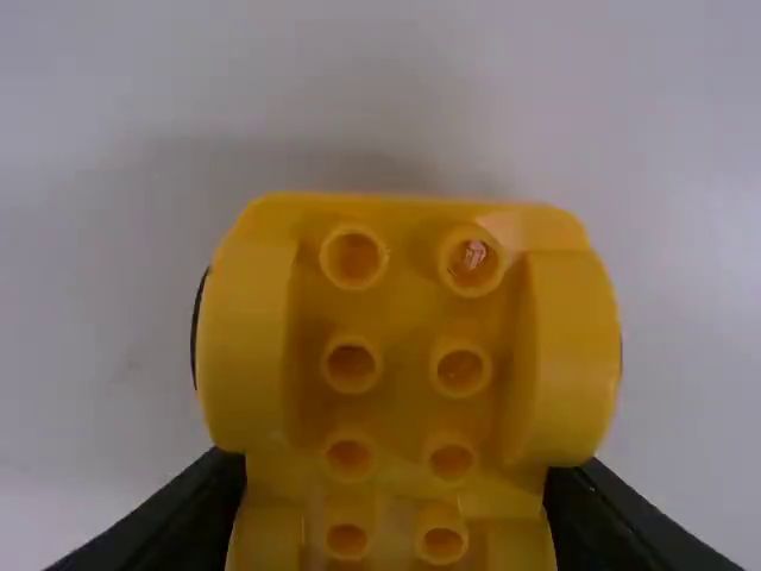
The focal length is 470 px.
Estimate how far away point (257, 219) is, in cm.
6.5
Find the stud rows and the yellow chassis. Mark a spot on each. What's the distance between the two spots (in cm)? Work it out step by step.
Stud rows: pixel (351, 368), depth ≈ 6.7 cm
Yellow chassis: pixel (407, 312), depth ≈ 6.6 cm
Gap in the image plane ≈ 1.1 cm
Depth gap = 6.7 − 6.6 = 0.1 cm
Total distance = √(gap in the image plane² + depth gap²) = √(1.1² + 0.1²) = 1.1 cm
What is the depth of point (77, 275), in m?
0.10
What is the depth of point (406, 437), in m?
0.07
